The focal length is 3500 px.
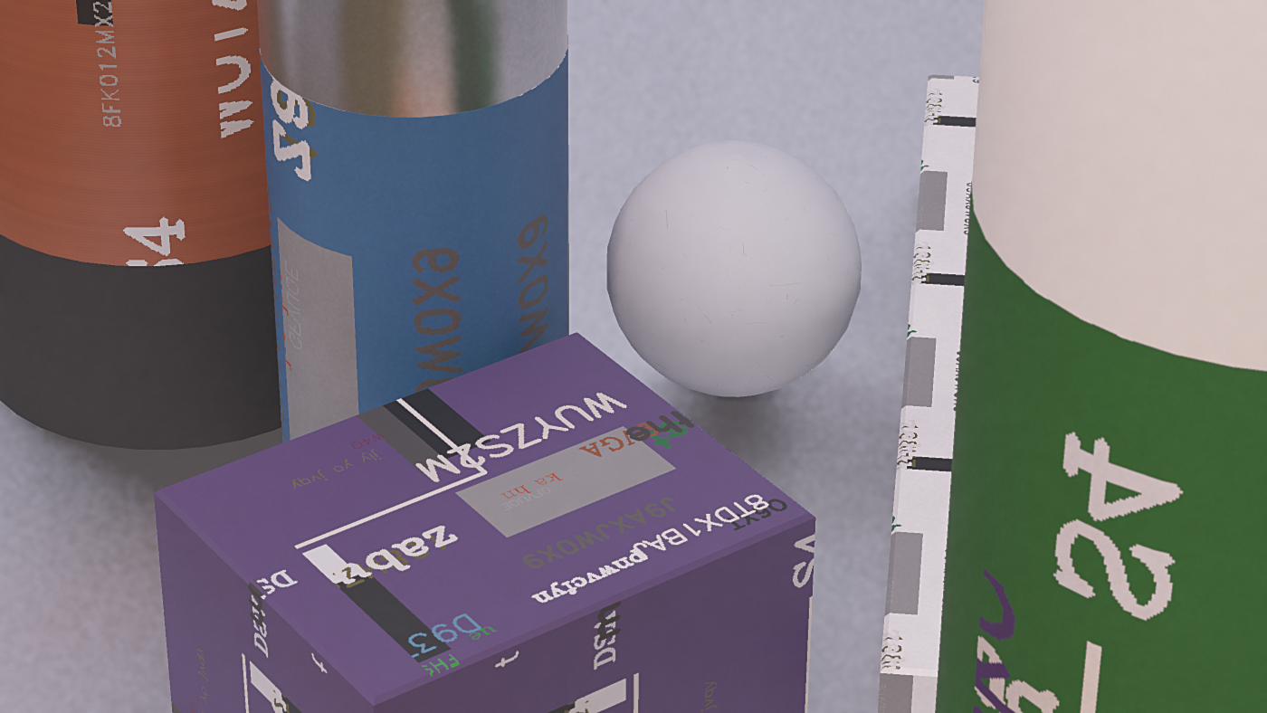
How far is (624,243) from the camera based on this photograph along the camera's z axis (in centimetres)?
64.4

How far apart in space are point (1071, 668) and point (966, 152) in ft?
0.892

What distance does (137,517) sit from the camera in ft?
2.065

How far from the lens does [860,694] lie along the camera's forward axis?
0.588 metres

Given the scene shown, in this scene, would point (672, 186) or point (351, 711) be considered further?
point (672, 186)

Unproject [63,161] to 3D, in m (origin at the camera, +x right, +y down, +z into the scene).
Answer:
(-0.100, -0.034, 0.616)

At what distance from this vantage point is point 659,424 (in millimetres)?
571

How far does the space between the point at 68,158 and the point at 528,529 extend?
12.4cm

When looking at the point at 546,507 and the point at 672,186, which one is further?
the point at 672,186

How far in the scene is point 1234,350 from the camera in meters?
0.398

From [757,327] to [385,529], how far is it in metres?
0.112

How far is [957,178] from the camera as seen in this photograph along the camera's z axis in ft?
2.245

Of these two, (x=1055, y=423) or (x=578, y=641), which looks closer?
(x=1055, y=423)

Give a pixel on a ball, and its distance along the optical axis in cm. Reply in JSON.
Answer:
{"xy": [733, 269], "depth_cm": 63.2}

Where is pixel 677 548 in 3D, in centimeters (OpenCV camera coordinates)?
(0.7, 3.0, 54.3)

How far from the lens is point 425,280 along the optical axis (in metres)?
0.578

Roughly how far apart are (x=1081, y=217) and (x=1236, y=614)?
0.054 metres

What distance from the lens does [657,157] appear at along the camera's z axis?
0.739 m
